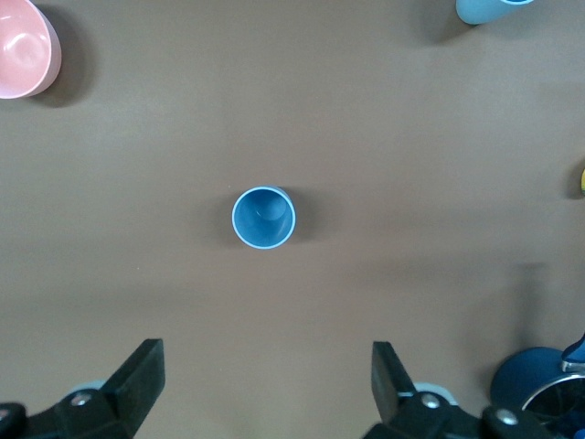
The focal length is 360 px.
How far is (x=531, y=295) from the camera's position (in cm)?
56.5

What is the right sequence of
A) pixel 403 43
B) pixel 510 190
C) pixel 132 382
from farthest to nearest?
1. pixel 510 190
2. pixel 403 43
3. pixel 132 382

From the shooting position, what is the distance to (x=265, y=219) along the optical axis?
54.2cm

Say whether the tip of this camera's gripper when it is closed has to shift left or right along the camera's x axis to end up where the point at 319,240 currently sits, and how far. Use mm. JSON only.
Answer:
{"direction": "right", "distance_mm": 49}

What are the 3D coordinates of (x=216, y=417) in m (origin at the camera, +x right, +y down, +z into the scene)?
(-0.140, 0.350, 0.626)

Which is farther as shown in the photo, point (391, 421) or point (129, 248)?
point (129, 248)

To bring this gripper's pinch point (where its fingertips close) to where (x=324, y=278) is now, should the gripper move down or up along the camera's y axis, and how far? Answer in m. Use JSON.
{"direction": "down", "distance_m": 0.032}

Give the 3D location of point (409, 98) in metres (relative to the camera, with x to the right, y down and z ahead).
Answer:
(0.164, -0.175, 0.503)

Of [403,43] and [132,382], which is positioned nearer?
[132,382]

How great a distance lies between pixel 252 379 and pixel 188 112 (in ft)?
1.471

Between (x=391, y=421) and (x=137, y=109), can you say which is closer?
(x=391, y=421)

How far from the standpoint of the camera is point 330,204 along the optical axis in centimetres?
53.9

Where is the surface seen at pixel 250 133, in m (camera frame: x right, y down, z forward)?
(-0.064, -0.127, 0.518)

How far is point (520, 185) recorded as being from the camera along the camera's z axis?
0.527m

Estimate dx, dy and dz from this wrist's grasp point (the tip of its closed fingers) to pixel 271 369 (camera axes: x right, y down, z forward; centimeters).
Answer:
(-3.0, 19.5, 43.8)

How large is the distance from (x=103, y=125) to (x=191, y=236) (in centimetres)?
20.7

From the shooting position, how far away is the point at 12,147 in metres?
0.529

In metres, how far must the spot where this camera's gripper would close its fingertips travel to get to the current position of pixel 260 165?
0.393

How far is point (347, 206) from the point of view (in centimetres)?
53.9

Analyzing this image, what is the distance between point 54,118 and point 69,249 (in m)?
0.202

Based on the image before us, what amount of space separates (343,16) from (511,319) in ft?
1.759

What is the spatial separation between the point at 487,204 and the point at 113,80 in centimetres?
58.2

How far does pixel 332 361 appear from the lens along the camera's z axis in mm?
596

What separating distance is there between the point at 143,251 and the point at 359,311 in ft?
1.184

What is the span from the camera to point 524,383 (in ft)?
1.754

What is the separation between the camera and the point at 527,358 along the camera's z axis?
564 mm

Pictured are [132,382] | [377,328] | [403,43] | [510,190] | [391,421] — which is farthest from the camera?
[377,328]
